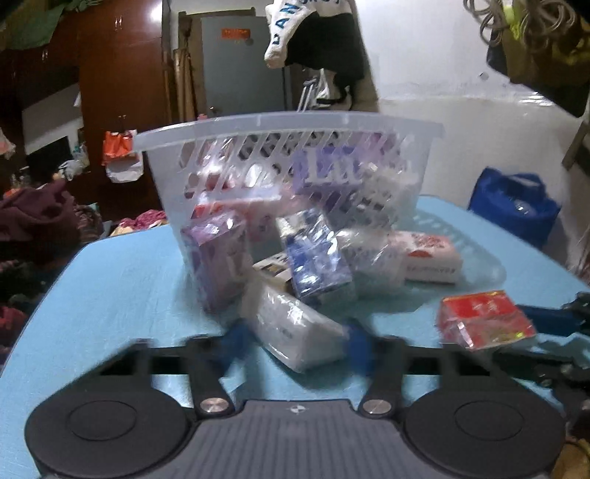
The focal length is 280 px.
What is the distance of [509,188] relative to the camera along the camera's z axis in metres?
0.542

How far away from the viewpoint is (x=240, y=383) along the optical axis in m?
0.137

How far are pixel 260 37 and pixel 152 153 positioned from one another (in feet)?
8.680

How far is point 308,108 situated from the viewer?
157.6cm

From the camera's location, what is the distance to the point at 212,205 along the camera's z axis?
216 mm

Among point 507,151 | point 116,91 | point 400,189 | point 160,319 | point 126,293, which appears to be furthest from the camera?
point 116,91

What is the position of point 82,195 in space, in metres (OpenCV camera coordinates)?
(-1.858, -0.578, 1.813)

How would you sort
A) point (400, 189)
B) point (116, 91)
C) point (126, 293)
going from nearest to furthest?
point (126, 293), point (400, 189), point (116, 91)

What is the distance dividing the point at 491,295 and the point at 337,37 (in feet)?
4.379

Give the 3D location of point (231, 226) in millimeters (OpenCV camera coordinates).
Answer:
(-41, -23, 173)

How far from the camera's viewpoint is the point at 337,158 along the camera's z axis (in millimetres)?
206

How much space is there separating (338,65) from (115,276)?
1244mm

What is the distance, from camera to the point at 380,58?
0.918 metres

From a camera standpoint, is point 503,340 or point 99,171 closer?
point 503,340

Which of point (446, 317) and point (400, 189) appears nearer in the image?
point (446, 317)

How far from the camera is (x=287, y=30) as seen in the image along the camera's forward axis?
2.687 feet

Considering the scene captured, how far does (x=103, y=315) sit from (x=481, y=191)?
771mm

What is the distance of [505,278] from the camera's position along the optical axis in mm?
206

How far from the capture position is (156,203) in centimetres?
206.9

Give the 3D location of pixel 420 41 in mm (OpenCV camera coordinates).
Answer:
(454, -799, 674)

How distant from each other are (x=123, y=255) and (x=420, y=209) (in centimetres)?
40.1

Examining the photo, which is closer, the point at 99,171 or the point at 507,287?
the point at 507,287

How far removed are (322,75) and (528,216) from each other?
1.145m
